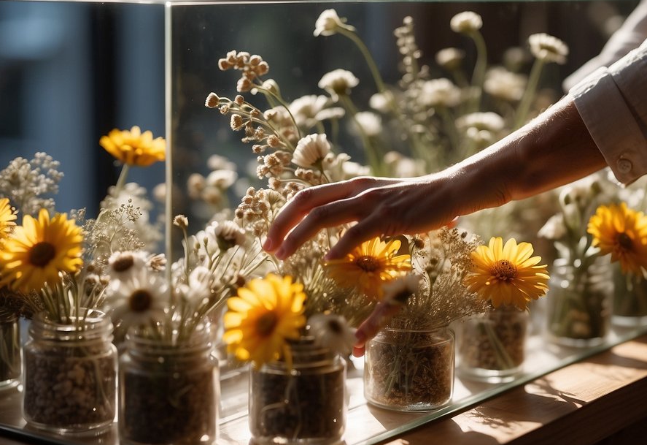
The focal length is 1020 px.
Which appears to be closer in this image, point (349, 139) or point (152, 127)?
point (152, 127)

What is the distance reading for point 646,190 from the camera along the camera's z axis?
4.80ft

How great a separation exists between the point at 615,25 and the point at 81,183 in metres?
0.94

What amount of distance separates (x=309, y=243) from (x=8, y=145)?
1.36ft

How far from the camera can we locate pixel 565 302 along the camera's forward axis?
1.34 m

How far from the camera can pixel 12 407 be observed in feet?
3.43

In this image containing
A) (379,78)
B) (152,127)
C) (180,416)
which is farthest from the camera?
(379,78)

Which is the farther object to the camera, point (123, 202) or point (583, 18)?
point (583, 18)

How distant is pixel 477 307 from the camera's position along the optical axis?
1050mm

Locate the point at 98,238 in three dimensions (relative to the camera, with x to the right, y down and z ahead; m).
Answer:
(-0.22, 0.02, 1.01)

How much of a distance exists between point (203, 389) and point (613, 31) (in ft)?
3.47

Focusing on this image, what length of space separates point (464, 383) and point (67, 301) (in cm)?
47

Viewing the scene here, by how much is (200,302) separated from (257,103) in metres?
0.27

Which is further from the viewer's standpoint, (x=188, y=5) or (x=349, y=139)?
(x=349, y=139)

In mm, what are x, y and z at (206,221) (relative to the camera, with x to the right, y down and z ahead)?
(-137, -2, 1183)

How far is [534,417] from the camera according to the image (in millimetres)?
1057

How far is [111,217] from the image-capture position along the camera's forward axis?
3.29ft

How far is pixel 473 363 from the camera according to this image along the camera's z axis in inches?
47.3

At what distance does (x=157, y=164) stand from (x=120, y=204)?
0.29 feet

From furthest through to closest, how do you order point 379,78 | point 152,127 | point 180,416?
point 379,78
point 152,127
point 180,416

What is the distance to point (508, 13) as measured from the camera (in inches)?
57.2

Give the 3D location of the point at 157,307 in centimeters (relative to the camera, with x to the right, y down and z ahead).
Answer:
(-14, 7, 87)

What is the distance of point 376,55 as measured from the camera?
1.31 meters
